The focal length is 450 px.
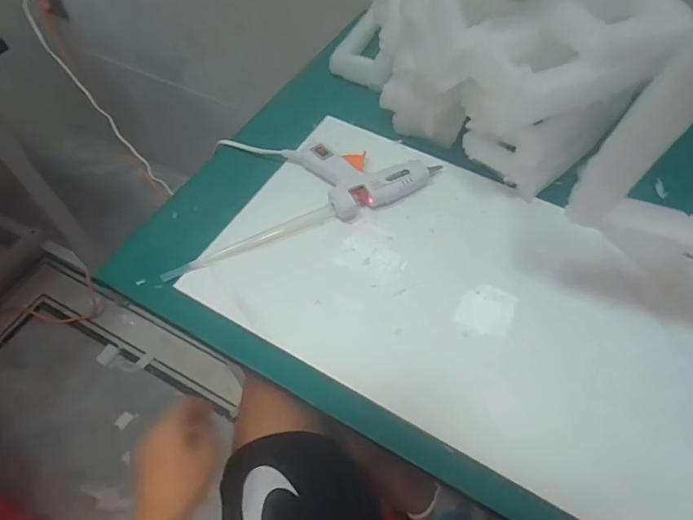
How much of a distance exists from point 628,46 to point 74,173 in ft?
5.674

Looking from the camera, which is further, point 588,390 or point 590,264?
point 590,264

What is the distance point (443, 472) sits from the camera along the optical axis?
1.225 feet

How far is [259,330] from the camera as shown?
1.396 feet

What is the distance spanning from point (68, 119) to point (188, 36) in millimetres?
745

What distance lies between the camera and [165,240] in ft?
1.614

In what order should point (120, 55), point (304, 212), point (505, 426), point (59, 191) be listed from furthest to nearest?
point (59, 191), point (120, 55), point (304, 212), point (505, 426)

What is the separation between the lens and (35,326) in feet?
4.131

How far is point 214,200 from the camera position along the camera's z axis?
0.540m

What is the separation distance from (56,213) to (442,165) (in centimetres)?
84.1

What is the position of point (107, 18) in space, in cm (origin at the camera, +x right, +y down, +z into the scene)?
(-59.6, -60.2, 113.2)

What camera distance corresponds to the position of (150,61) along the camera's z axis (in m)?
1.162

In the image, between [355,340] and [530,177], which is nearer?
[355,340]

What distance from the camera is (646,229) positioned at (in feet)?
1.075

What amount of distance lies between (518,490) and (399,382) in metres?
0.125

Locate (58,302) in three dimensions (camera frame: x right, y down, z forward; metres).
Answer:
(-0.835, 0.124, 1.316)

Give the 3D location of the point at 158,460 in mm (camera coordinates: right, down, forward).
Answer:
(-171, 182, 412)

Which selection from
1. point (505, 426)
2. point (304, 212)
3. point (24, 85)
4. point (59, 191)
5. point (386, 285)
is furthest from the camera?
point (59, 191)

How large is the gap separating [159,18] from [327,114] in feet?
2.464

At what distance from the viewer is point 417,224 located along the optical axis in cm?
49.8

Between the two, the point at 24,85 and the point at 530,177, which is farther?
the point at 24,85

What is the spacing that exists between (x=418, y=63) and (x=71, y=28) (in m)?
1.215

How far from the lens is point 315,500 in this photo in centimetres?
51.3
